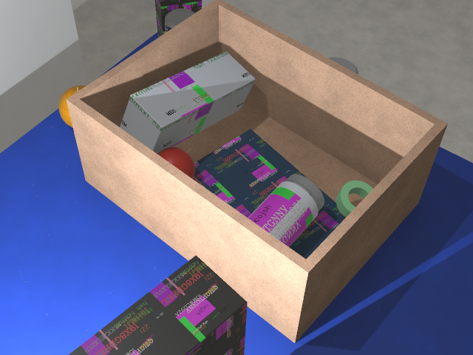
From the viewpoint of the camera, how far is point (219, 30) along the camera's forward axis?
3.507ft

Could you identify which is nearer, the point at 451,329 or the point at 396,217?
the point at 451,329

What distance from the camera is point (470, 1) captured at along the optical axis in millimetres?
2383

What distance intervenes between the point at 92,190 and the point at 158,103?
181mm

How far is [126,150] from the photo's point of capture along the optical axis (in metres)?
0.86

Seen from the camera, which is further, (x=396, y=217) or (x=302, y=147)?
(x=302, y=147)

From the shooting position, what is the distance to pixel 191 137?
108.3cm

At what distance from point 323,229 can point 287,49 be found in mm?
265

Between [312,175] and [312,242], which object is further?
[312,175]

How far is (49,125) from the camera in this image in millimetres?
1099

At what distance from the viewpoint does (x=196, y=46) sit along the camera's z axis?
104.5 centimetres

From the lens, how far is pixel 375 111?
0.94 meters

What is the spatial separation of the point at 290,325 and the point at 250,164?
0.27 metres

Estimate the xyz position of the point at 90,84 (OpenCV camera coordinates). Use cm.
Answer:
(-19.6, -12.5, 91.4)

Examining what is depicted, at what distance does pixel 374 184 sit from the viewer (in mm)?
1029

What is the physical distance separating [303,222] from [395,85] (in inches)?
52.10

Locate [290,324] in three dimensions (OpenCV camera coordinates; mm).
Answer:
(67, 181, 839)
